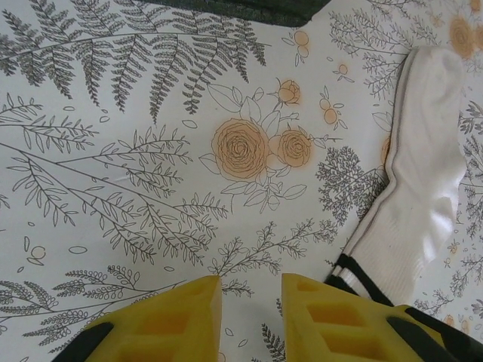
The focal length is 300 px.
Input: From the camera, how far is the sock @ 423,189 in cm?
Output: About 26.4 cm.
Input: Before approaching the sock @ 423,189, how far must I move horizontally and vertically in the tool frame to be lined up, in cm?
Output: Right: 15.9 cm and down: 5.0 cm.
